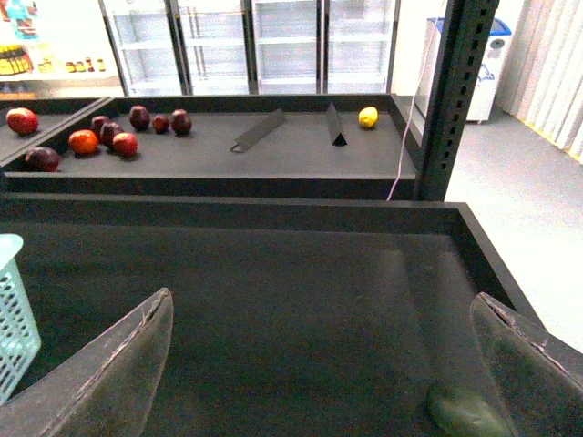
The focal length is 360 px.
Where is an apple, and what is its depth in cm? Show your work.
Pixel: (21, 118)
Edge pixels: (22, 107), (22, 135)
Span in the image = 135 − 107 = 28 px
Actual span ≈ 10.9 cm
Distance from the camera = focal length × actual span ÷ span in the image = 360 × 10.9 ÷ 28 = 140.1 cm
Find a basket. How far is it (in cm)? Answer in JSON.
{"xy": [19, 332], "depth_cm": 49.5}
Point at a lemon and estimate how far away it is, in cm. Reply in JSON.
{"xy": [369, 114], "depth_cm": 131.9}
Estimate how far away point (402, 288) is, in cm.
66.3
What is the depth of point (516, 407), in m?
0.083
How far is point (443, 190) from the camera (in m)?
0.796
